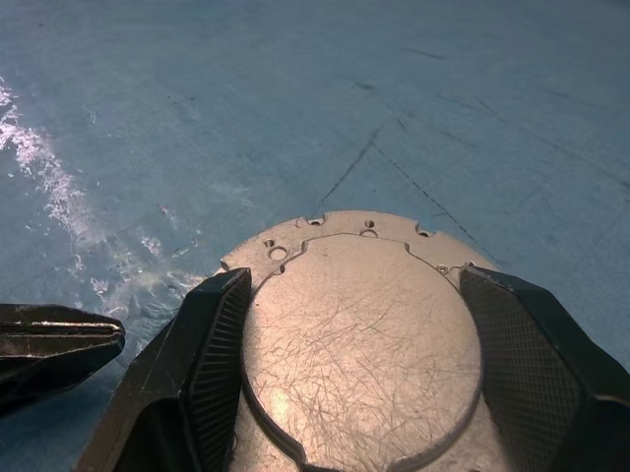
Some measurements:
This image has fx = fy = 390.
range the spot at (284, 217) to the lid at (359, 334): 9.3 centimeters.
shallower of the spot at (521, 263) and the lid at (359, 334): The lid at (359, 334).
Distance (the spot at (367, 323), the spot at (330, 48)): 23.8 centimeters.
